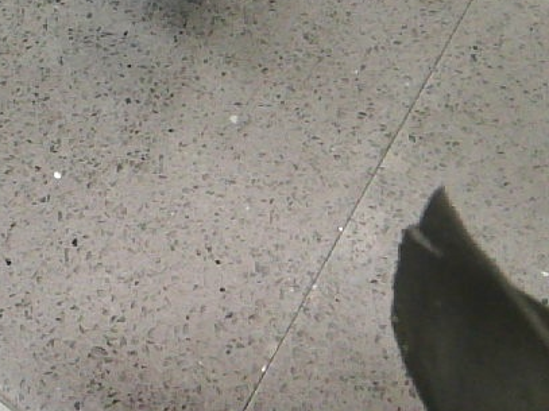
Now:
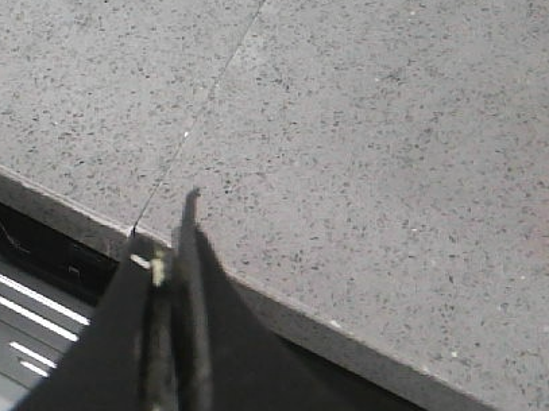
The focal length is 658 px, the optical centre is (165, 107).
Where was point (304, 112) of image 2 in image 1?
hidden
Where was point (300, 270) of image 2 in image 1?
out of view
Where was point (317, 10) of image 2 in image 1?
[464, 171]
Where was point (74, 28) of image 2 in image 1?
[125, 172]
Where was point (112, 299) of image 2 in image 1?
on the gripper
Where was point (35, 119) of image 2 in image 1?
[61, 318]
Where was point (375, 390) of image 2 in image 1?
out of view
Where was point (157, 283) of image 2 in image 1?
on the gripper
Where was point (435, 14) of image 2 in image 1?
out of view
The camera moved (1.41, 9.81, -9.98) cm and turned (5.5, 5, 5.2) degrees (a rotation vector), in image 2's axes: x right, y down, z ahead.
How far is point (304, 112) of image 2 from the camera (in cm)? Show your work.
In image 1: hidden, so can't triangulate
Depth ≈ 33.7 cm
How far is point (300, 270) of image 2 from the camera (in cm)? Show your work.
In image 1: out of view, so can't triangulate
Depth ≈ 28.9 cm
